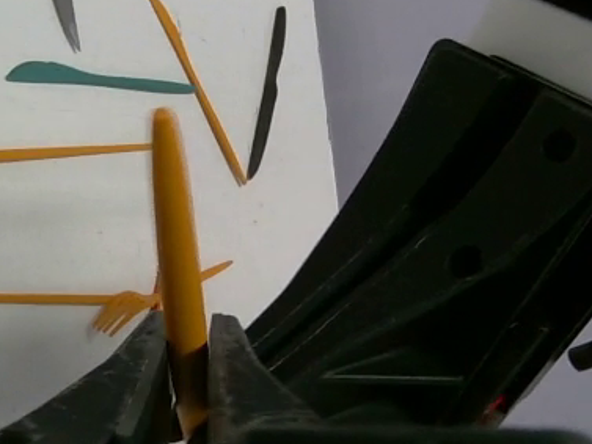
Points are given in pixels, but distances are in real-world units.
point-to-point distance point <30, 430>–point <36, 422>:
0.005 m
estimated 3D distance, point <71, 239> to point <248, 77>:
0.286 m
point <200, 198> camera distance:
0.520 m
camera range to point <537, 371>:
0.178 m
distance point <297, 116> to point <200, 198>:
0.214 m
camera distance point <297, 116> minus point <71, 239>:
0.302 m
point <36, 422> camera distance:
0.077 m
point <30, 430> depth from viewpoint:
0.072 m
